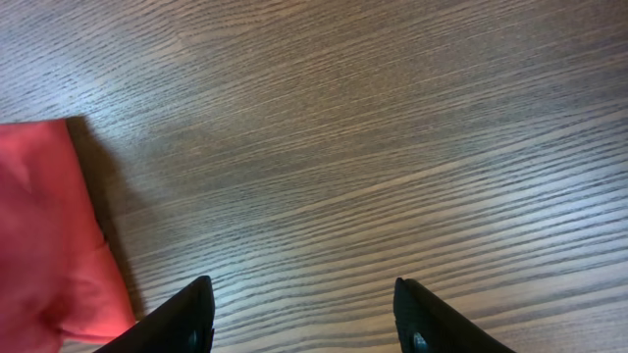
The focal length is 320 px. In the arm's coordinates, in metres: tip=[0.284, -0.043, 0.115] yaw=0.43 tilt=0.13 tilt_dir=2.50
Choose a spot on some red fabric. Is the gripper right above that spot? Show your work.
Red fabric: at (64, 299)
Where the gripper would land: (323, 169)
Gap right in the image ~ -0.210 m
Gap up in the image ~ -0.116 m
Image right, in the arm's axes = (cos(yaw), sin(yaw)) = (cos(0.43), sin(0.43)) = (0.909, 0.417)
Image up, in the arm's axes = (-sin(yaw), cos(yaw)) = (-0.417, 0.909)
Move = gap right * image right + gap up * image up = -0.210 * (0.909, 0.417) + (-0.116) * (-0.417, 0.909) = (-0.143, -0.193) m
New position = tip + move = (0.284, -0.043) + (-0.143, -0.193) = (0.141, -0.236) m
Distance to move = sqrt((-0.143)**2 + (-0.193)**2) = 0.240 m
Lined up (within 0.02 m)? 0.240 >= 0.02, so no
